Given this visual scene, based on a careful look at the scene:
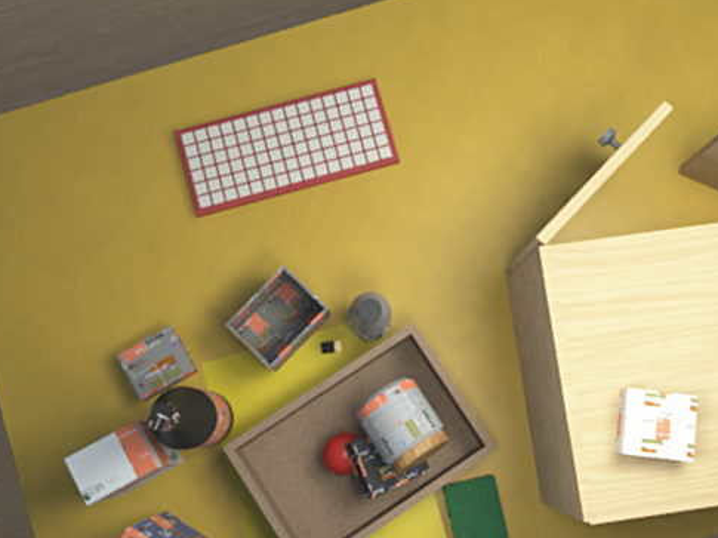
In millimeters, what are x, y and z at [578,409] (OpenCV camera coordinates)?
(248, 159, 1086)

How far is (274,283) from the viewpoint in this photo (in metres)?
1.319

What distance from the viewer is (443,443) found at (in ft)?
4.031

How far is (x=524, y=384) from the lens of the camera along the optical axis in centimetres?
133.6

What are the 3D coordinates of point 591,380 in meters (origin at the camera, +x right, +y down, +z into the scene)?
(0.264, 0.126, 1.091)

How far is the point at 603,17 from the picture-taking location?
1440mm

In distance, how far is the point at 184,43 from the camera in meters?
2.319

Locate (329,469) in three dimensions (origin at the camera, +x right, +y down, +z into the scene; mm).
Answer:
(-39, 267, 1295)

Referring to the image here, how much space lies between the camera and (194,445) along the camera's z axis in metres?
1.157

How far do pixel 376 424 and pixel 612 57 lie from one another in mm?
657

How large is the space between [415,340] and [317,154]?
306 mm

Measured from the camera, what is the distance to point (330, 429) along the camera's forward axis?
1.343 m

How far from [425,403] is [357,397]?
0.146 metres

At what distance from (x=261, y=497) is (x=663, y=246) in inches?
23.50

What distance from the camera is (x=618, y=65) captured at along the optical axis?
1.428 m

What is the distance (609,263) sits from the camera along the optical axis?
1112 millimetres
